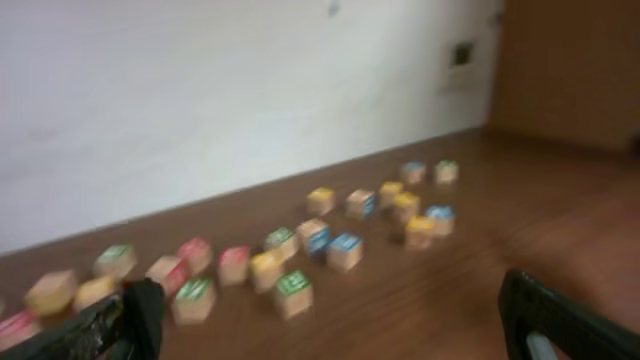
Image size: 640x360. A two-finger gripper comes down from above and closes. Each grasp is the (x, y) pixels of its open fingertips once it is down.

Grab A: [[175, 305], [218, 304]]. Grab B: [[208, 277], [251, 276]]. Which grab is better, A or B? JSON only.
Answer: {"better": "A", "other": "misses"}

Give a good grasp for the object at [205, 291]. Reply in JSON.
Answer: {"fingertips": [[172, 306], [221, 303]]}

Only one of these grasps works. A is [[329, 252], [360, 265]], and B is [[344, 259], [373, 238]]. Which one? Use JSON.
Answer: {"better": "A", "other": "finger_hits_object"}

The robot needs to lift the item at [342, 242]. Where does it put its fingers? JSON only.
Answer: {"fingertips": [[323, 253], [365, 261]]}

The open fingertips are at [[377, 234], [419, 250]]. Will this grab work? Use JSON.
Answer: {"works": false, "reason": "slips"}

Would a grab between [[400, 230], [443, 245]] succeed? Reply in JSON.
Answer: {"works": true}

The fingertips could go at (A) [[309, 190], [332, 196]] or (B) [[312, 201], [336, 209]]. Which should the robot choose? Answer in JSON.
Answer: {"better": "B", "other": "misses"}

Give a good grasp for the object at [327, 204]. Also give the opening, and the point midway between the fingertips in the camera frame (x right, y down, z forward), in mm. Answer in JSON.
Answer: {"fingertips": [[303, 208], [338, 206]], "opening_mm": 62, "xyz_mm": [2, 47, 582]}

